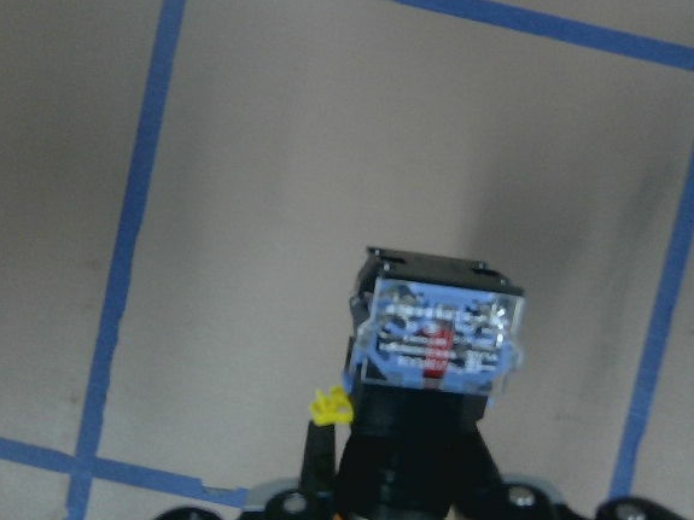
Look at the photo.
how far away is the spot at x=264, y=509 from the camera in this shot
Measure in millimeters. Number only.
112

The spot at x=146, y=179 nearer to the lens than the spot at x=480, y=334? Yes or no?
no

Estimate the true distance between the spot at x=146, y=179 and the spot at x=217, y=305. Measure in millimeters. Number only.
65

